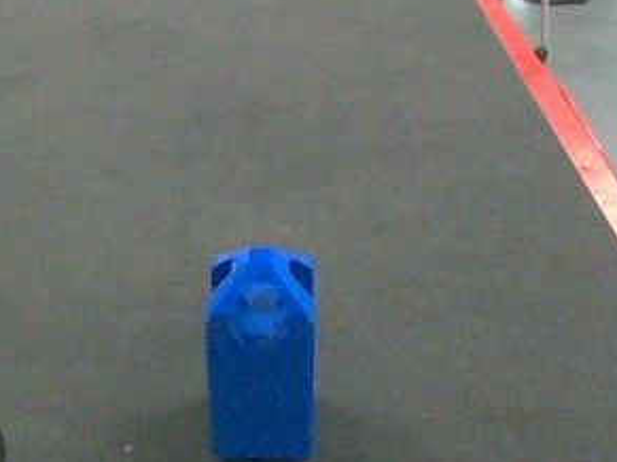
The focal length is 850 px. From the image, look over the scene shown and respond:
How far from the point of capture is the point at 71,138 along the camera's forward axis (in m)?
0.69

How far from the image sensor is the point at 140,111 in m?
0.75

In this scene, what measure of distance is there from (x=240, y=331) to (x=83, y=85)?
0.53 meters

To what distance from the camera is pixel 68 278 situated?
1.659ft

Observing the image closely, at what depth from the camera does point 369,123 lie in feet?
2.41

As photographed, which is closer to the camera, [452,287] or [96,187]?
[452,287]

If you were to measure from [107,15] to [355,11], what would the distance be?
29.8 cm

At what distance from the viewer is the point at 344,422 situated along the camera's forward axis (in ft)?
1.32

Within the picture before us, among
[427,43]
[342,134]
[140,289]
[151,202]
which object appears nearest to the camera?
[140,289]

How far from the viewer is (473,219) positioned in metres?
0.59

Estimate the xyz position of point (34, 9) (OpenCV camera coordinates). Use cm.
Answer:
(-33.5, -27.1, 101.5)

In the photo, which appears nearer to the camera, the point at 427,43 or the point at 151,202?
the point at 151,202

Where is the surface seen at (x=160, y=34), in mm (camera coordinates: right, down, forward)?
(-167, -220, 938)

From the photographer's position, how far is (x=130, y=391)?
1.371 ft

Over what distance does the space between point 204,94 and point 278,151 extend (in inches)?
5.78

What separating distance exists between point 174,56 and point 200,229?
0.38 meters

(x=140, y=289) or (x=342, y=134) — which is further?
(x=342, y=134)

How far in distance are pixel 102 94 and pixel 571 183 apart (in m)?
0.42

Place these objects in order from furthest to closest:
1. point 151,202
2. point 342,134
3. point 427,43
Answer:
point 427,43 > point 342,134 > point 151,202

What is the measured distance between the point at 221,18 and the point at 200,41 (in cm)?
8.3

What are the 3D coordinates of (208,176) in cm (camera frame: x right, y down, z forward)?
(-7.6, -4.1, 63.5)

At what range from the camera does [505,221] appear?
587 mm

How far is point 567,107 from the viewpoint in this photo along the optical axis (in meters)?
0.78
